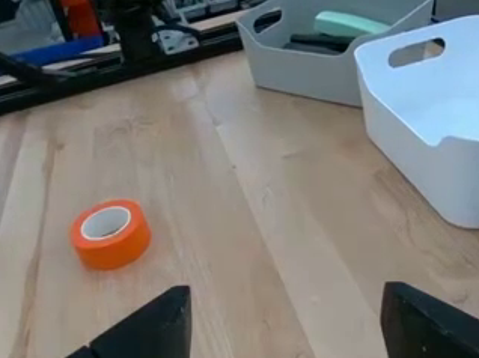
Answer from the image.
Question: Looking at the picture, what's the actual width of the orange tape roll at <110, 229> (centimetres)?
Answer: roughly 5.9 centimetres

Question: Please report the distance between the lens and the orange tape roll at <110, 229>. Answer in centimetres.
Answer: roughly 40.7 centimetres

